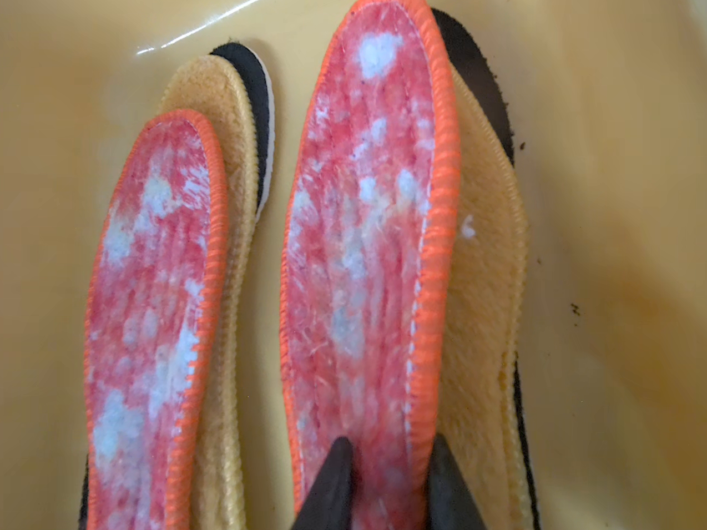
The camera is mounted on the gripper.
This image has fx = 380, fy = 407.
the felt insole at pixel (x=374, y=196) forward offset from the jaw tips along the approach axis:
3cm
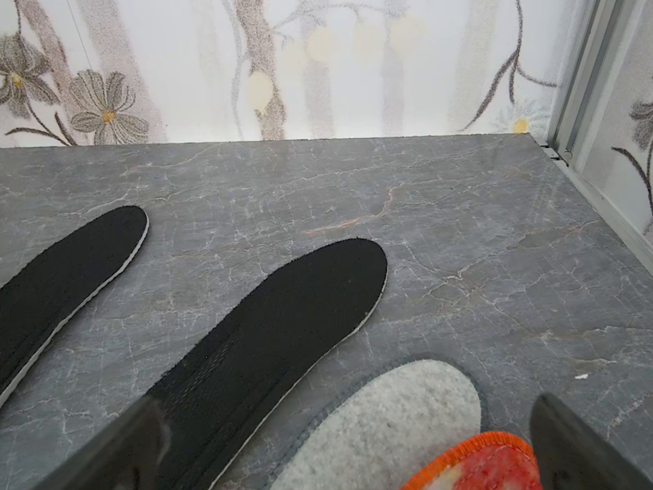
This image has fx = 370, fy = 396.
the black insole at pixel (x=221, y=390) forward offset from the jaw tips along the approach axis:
8cm
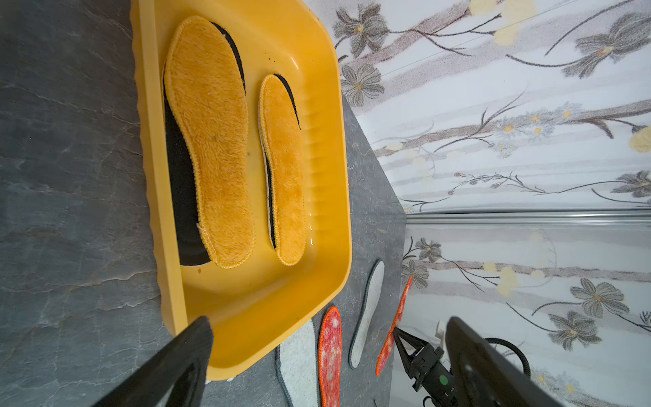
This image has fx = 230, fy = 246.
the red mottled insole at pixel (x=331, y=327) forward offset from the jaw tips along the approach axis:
21cm
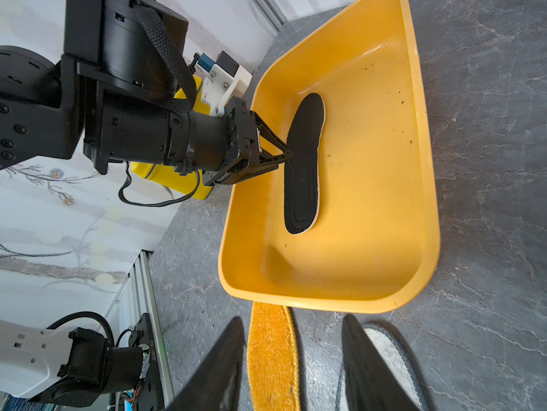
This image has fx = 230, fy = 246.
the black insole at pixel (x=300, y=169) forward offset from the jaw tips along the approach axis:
26cm
